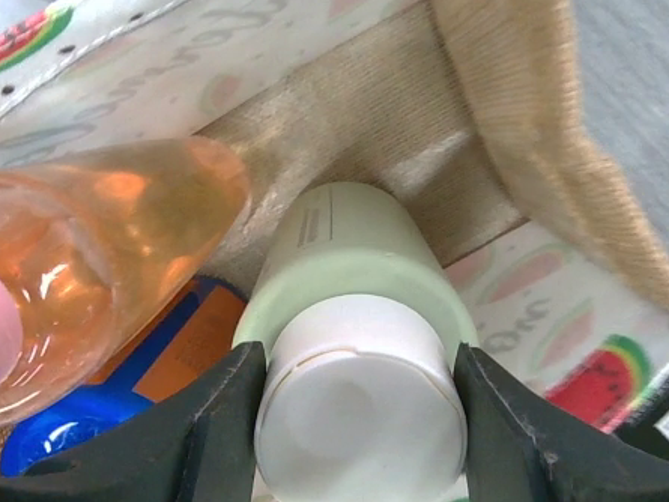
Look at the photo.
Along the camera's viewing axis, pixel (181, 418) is 9.5 cm out.
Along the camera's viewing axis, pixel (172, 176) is 18.1 cm out.
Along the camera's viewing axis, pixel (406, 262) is 14.9 cm out.
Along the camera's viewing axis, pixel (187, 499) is 8.7 cm out.
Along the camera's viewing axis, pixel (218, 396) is 10.7 cm out.
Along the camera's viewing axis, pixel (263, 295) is 15.2 cm out.
